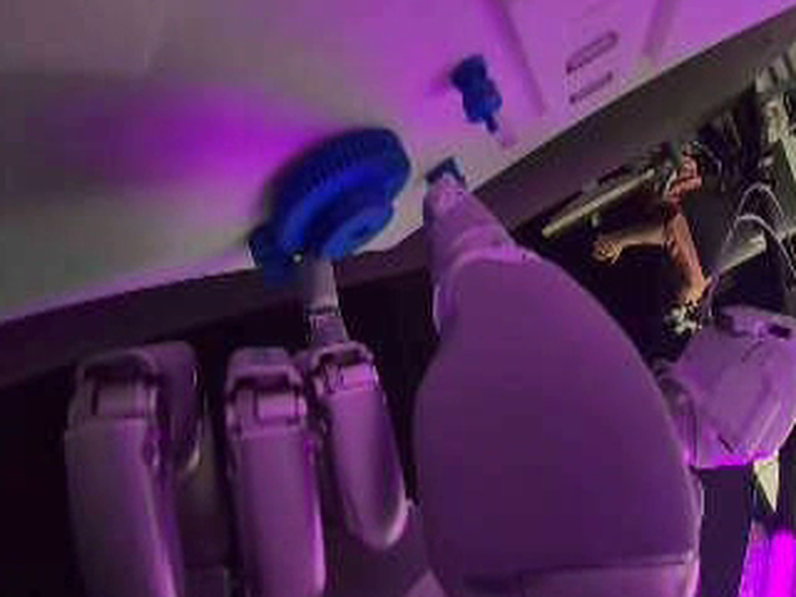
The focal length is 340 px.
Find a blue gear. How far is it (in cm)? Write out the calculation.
Location: (337, 197)
Edges: (299, 164), (360, 245)
Size in pixels = √((360 - 299)² + (245 - 164)²) = 101 px
Real size ≈ 3.8 cm
Distance from the camera = focal length · real size / size in pixels = 340 · 3.8 / 101 = 12.8 cm
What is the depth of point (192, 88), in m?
0.061
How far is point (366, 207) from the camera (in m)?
0.122
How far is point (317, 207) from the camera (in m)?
0.119
